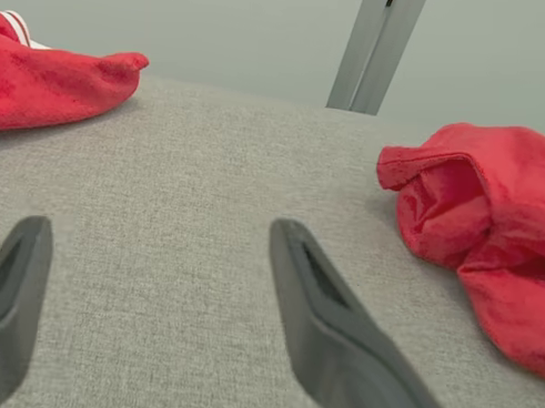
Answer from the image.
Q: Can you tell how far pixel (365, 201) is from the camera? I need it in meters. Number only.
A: 0.350
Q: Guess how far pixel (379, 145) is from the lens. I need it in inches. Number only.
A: 17.0
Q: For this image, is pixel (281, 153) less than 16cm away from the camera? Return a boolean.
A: False
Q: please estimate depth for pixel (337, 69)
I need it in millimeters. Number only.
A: 786
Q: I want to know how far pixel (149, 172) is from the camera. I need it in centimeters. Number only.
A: 31.3
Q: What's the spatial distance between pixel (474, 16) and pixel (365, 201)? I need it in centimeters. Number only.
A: 51.6
